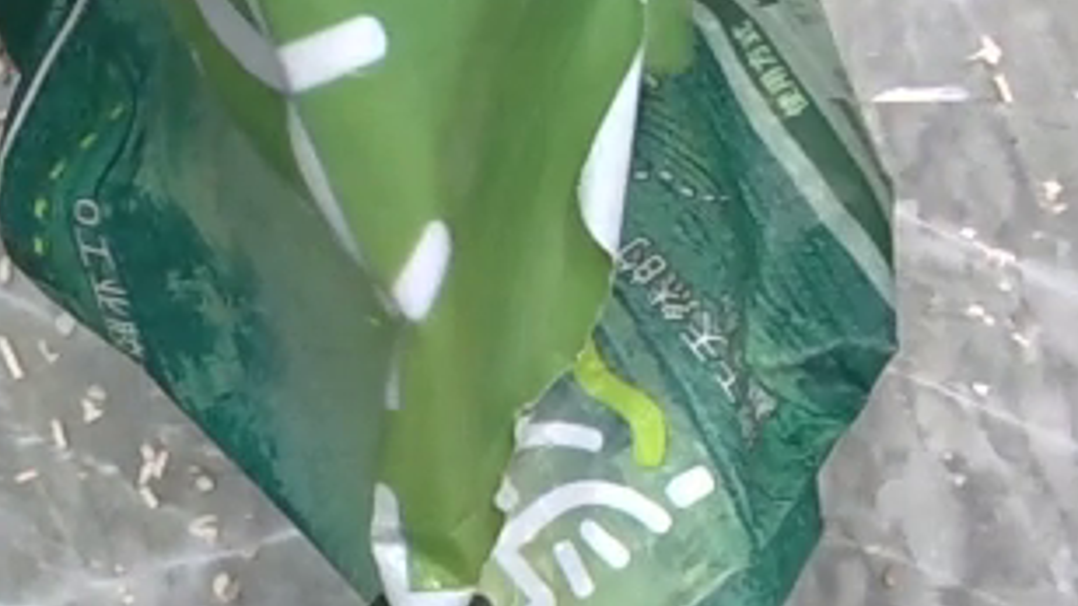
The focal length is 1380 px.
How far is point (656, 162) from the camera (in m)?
0.15
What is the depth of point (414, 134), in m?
0.10
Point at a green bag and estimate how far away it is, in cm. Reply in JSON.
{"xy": [435, 131], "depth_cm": 9.8}
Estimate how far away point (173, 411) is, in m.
0.27
